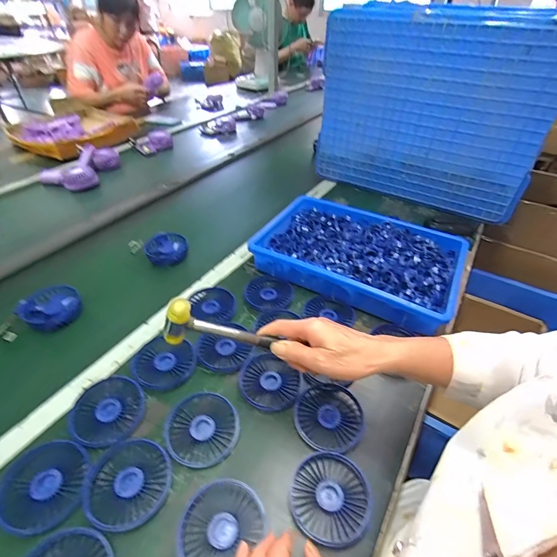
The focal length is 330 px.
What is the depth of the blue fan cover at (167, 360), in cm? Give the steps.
Edge pixels: (129, 363), (196, 363)
Physical span ≈ 9.8 cm
Apparent span = 196 − 129 = 67 px
Distance from the camera = focal length × physical span / apparent span = 330 × 9.8 / 67 = 48.3 cm
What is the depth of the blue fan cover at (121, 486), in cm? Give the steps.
Edge pixels: (127, 439), (127, 532)
Physical span ≈ 10.4 cm
Apparent span = 532 − 439 = 93 px
Distance from the camera = focal length × physical span / apparent span = 330 × 10.4 / 93 = 36.9 cm
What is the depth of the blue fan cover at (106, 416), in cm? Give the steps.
Edge pixels: (68, 413), (145, 413)
Physical span ≈ 10.0 cm
Apparent span = 145 − 68 = 77 px
Distance from the camera = focal length × physical span / apparent span = 330 × 10.0 / 77 = 42.9 cm
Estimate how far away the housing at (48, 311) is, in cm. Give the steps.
Edge pixels: (21, 321), (79, 294)
Physical span ≈ 11.4 cm
Apparent span = √((79 − 21)² + (321 − 294)²) = 64 px
Distance from the camera = focal length × physical span / apparent span = 330 × 11.4 / 64 = 58.8 cm
